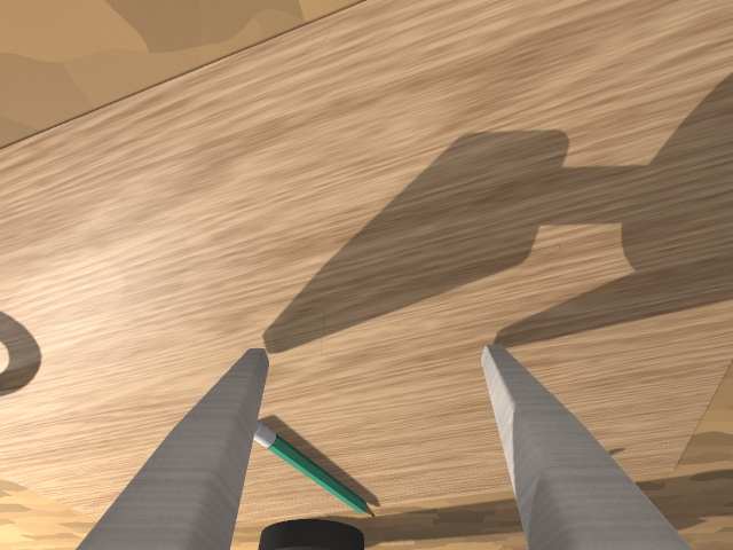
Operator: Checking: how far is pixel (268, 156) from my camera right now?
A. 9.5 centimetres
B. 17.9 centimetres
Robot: A
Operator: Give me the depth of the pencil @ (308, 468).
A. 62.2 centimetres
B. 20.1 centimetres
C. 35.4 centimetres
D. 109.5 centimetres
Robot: B
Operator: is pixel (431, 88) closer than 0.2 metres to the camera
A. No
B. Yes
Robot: B
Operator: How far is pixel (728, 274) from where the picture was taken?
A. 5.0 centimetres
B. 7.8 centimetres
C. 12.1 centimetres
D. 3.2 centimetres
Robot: C
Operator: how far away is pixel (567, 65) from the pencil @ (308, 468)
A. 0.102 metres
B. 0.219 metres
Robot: B
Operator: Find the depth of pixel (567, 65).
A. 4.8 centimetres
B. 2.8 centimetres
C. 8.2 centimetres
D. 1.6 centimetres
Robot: C
